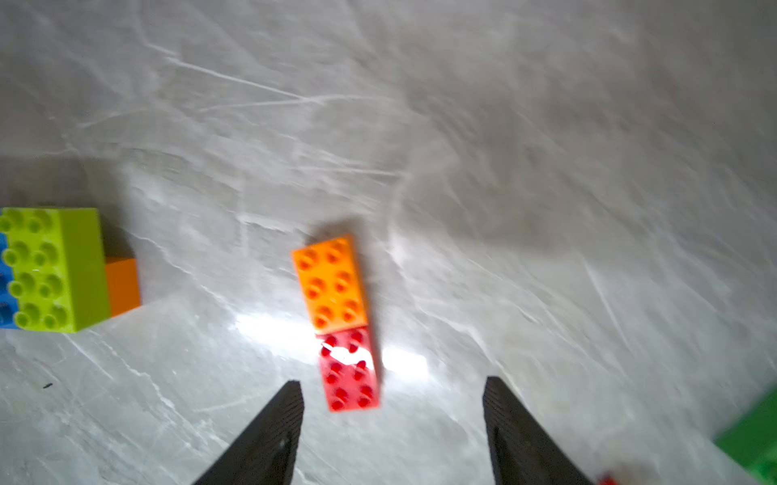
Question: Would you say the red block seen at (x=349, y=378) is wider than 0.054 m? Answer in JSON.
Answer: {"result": false}

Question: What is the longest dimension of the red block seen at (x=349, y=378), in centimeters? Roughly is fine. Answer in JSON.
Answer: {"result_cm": 5}

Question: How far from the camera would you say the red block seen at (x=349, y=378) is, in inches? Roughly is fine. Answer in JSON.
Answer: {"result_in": 6}

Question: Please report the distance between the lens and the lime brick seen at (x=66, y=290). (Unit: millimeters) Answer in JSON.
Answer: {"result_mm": 146}

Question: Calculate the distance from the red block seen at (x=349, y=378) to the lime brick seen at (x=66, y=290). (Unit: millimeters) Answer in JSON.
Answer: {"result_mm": 160}

